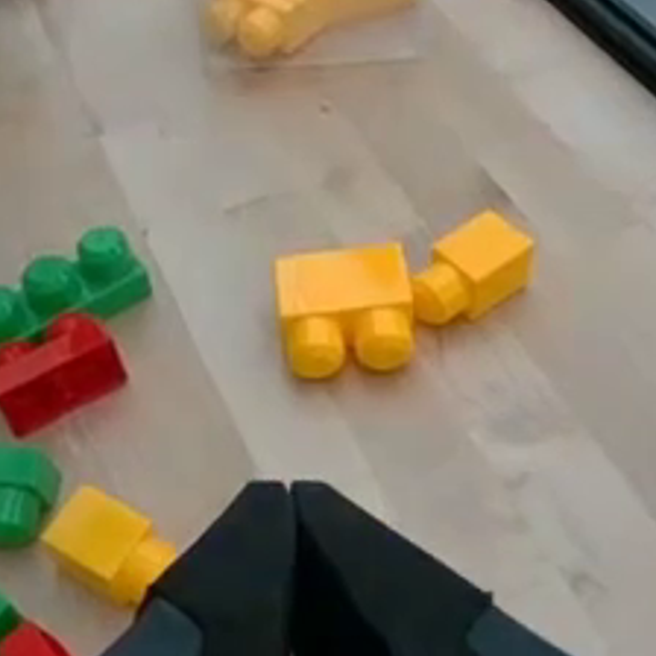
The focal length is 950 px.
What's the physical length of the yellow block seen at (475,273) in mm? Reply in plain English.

Lengthwise, the yellow block seen at (475,273) comes in at around 63 mm.

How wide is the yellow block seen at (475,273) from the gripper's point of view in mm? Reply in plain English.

Width-wise, the yellow block seen at (475,273) comes in at 41 mm.

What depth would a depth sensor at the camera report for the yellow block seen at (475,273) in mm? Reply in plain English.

The camera depth at the yellow block seen at (475,273) is 444 mm.

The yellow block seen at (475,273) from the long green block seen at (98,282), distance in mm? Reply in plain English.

The segment joining the yellow block seen at (475,273) and the long green block seen at (98,282) has a length of 187 mm.

